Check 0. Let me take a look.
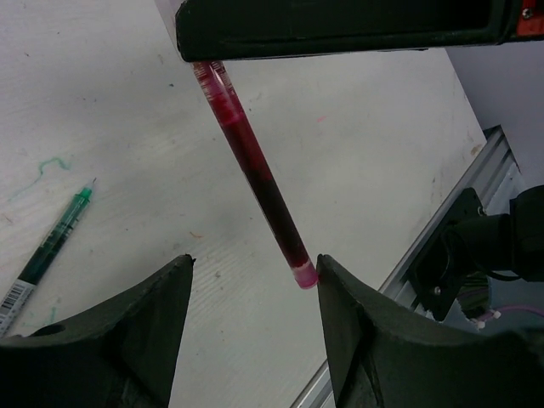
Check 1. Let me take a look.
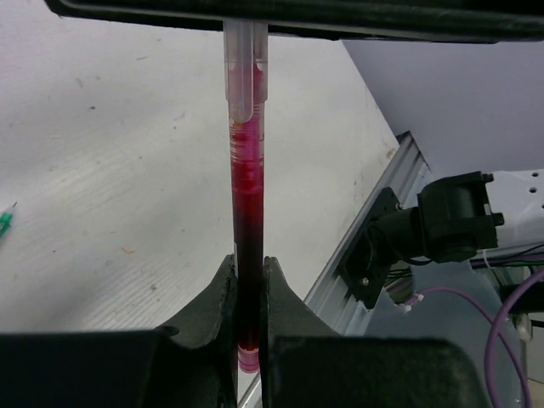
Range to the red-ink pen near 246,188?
9 centimetres
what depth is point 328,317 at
36 centimetres
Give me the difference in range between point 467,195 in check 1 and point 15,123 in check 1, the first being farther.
14 centimetres
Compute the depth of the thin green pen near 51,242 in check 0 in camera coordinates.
18 centimetres
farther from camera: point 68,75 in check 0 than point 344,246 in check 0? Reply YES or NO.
NO
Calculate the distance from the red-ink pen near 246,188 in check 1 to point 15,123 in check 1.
20 centimetres
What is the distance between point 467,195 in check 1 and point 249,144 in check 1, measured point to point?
33 centimetres
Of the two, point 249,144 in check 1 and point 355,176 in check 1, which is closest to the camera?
point 249,144 in check 1
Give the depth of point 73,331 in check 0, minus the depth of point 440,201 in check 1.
-28 centimetres
